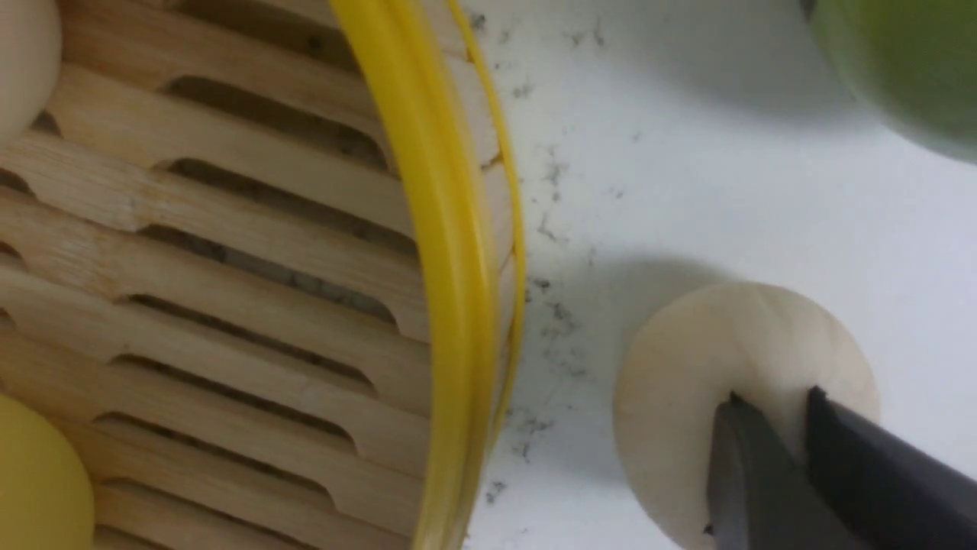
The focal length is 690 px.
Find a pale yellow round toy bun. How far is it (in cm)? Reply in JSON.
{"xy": [744, 338], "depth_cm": 12.2}
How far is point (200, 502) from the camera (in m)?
0.149
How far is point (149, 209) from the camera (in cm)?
13.3
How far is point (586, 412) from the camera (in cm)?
16.1
